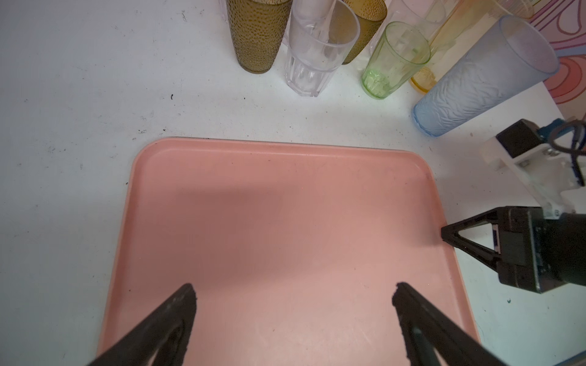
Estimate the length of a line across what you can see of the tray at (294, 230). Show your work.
Physical size ≈ 39.3 cm
Opposite edges: (118, 247), (457, 267)
Size in the image = √((457 - 118)² + (267 - 247)²) = 340 px
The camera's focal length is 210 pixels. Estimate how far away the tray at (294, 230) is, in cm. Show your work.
Depth = focal length · physical size / size in the image = 210 · 39.3 / 340 = 24.3 cm
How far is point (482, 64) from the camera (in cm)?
24.0
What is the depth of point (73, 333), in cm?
17.0
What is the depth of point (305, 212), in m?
0.247
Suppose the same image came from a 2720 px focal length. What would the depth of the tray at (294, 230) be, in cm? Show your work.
Depth = focal length · physical size / size in the image = 2720 · 39.3 / 340 = 314.4 cm
